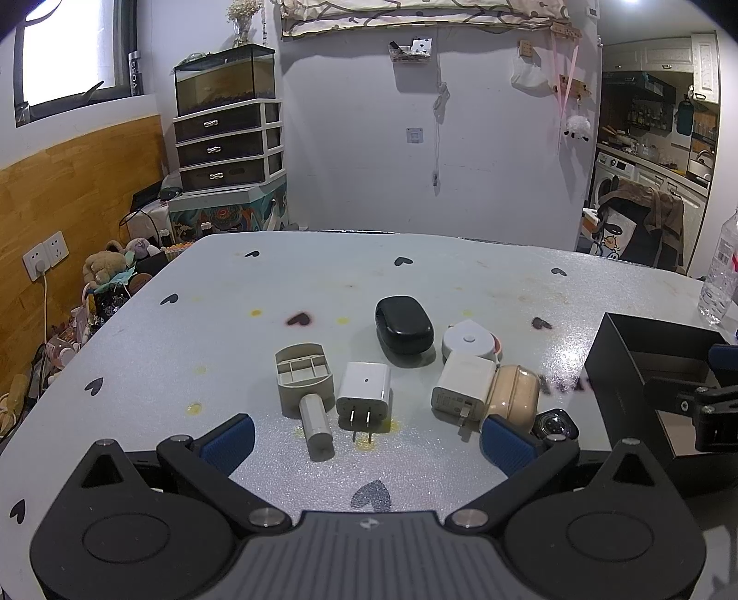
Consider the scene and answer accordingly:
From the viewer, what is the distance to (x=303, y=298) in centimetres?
43.1

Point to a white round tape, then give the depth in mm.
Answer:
[468,343], 317 mm

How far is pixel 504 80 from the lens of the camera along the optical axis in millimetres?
832

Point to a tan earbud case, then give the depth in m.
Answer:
(513, 395), 0.240 m

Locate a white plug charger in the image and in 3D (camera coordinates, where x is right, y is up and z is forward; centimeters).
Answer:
[365,393], at (-0.2, -4.4, 26.9)

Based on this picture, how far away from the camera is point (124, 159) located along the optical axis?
34.94 inches

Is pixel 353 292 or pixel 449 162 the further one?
pixel 449 162

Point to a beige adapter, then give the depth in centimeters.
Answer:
(305, 383), 28.5 centimeters

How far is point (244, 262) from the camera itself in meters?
0.52

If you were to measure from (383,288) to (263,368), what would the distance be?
19.3 centimetres

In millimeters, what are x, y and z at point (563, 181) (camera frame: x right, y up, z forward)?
(709, 563, 1010)

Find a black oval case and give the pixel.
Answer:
(405,323)

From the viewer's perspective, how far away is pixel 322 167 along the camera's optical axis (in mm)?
1129

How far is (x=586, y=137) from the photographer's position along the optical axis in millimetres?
847

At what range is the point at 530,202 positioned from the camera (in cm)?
108.7

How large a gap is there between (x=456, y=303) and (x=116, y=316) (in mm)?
485

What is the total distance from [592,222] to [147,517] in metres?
1.54

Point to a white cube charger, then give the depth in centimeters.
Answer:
(462,387), 26.8 centimeters

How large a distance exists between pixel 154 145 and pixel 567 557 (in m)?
1.55

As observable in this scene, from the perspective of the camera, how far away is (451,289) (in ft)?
1.46

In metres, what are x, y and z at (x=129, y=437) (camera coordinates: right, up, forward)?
(-0.222, -0.094, 0.254)

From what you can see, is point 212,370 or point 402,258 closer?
point 212,370

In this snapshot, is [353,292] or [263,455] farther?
[353,292]
